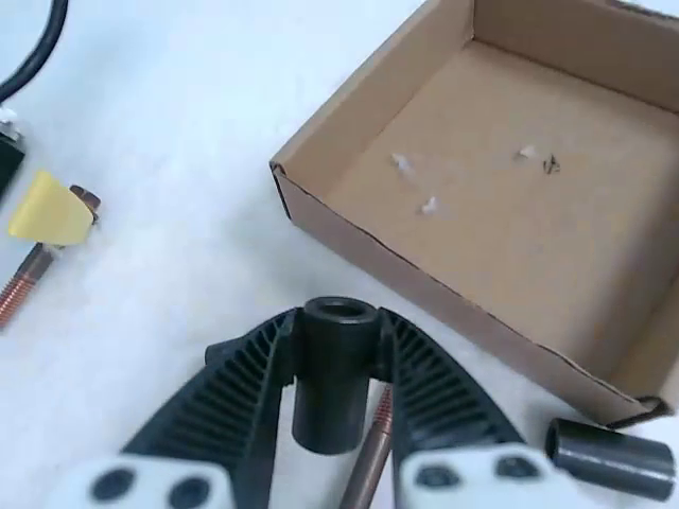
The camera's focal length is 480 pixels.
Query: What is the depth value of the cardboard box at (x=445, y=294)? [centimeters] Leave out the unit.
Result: 16.4
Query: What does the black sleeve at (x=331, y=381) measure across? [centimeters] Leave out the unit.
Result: 1.8
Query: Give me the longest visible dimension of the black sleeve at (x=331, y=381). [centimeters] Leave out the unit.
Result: 4.0
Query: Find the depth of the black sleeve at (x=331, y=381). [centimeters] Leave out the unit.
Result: 11.8
